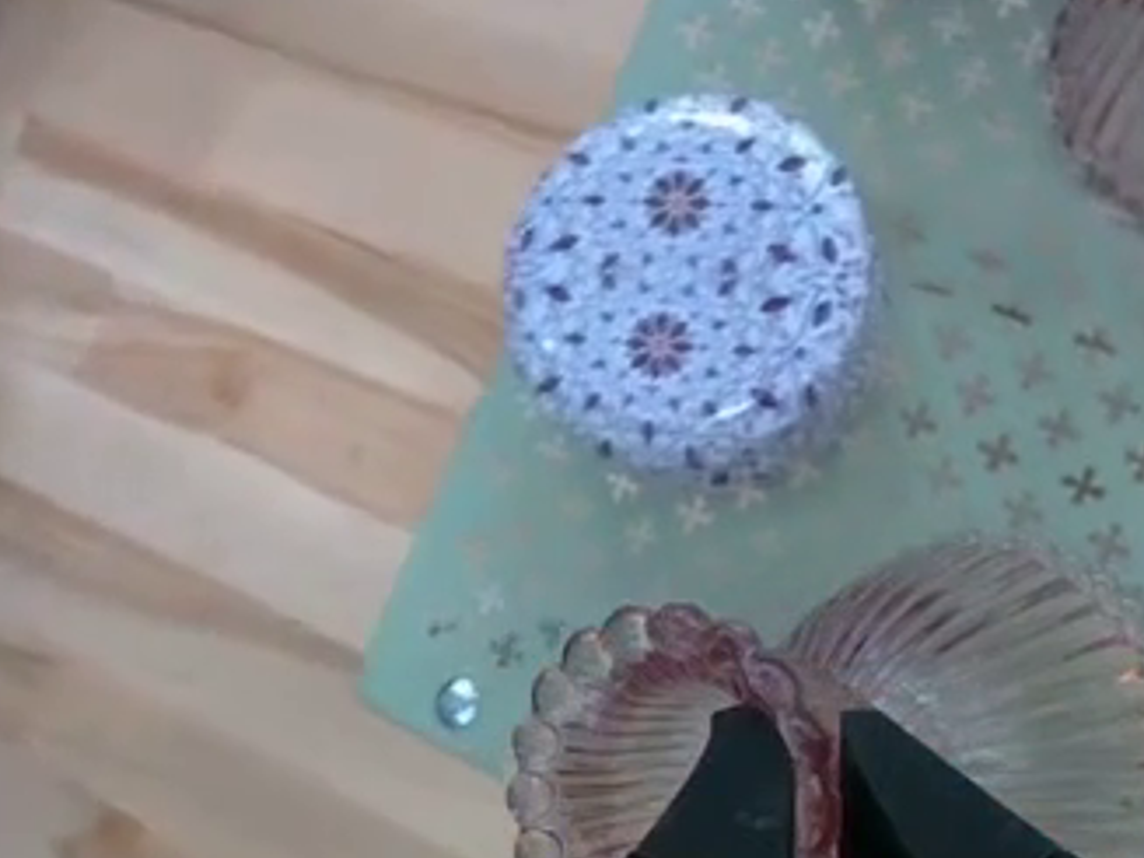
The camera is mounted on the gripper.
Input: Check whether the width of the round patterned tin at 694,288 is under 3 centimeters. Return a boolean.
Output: false
